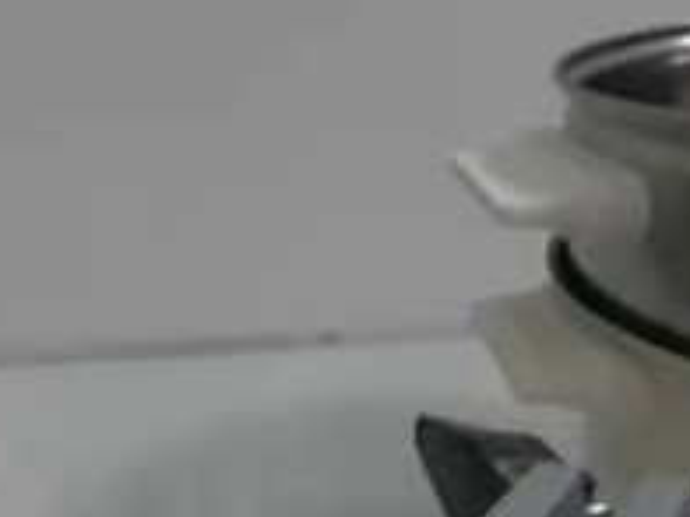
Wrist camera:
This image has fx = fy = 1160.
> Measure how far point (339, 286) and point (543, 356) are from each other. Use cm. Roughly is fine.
Straight line: 39 centimeters.
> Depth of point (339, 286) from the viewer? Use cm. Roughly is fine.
Roughly 78 centimeters.
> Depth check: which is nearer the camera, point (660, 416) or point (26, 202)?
Point (660, 416) is in front.
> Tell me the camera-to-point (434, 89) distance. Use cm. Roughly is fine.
Its depth is about 75 centimeters.
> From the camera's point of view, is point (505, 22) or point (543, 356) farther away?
The farther one is point (505, 22).
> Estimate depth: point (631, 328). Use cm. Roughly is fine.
Somewhere near 38 centimeters.
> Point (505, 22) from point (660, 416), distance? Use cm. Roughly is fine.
Looks like 41 centimeters.
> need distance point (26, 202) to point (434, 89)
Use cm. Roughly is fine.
It comes to 27 centimeters.
